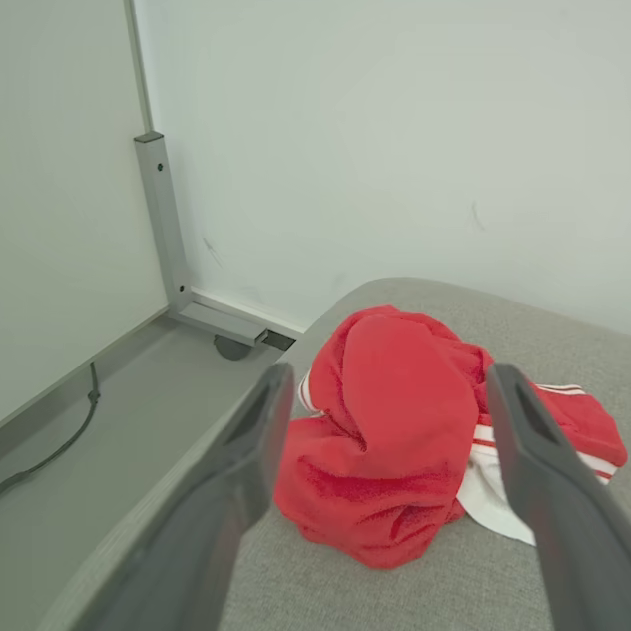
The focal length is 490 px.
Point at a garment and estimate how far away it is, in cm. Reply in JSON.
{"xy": [390, 463], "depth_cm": 23.7}
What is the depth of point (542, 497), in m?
0.075
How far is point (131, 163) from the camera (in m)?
0.700
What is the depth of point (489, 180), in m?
0.588
